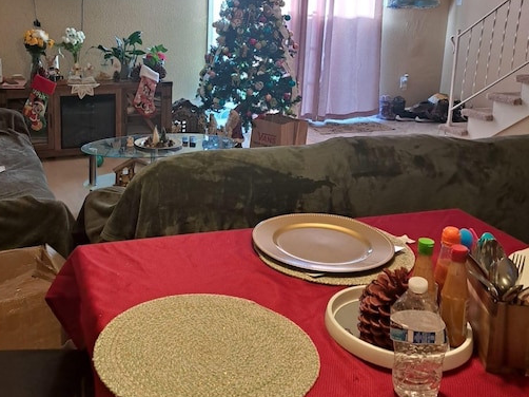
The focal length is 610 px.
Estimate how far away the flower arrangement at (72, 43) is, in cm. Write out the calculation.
Edges: (83, 31), (73, 62)
Actual size ≈ 27.5 cm
Size in pixels = √((83 - 73)² + (62 - 31)²) = 33 px
Distance from the camera = focal length × actual size / size in pixels = 610 × 27.5 / 33 = 508.3 cm
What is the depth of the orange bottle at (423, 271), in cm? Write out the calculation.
Edges: (430, 238), (433, 300)
Actual size ≈ 9.8 cm
Size in pixels = √((433 - 430)² + (300 - 238)²) = 62 px
Distance from the camera = focal length × actual size / size in pixels = 610 × 9.8 / 62 = 96.4 cm
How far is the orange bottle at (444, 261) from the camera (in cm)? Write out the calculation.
Edges: (452, 226), (440, 292)
Actual size ≈ 10.8 cm
Size in pixels = √((452 - 440)² + (292 - 226)²) = 67 px
Distance from the camera = focal length × actual size / size in pixels = 610 × 10.8 / 67 = 98.3 cm
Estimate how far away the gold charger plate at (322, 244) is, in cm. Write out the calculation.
Edges: (252, 244), (393, 244)
Actual size ≈ 30.5 cm
Size in pixels = 393 - 252 = 141 px
Distance from the camera = focal length × actual size / size in pixels = 610 × 30.5 / 141 = 132.0 cm
